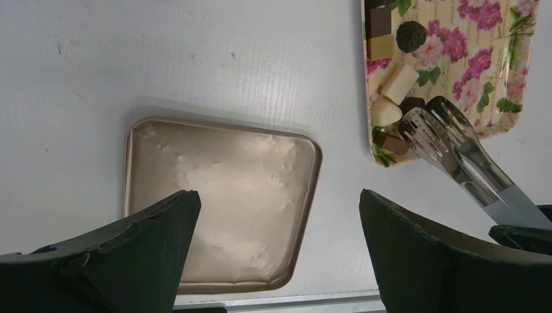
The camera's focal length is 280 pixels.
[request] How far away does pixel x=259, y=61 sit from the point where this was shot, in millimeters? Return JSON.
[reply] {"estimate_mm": 256}
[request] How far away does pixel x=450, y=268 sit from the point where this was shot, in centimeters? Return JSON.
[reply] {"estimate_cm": 6.9}
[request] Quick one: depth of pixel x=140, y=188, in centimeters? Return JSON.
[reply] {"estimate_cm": 26.0}
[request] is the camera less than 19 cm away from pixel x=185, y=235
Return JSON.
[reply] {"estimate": true}
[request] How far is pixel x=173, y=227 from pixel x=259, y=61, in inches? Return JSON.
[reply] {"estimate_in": 7.2}
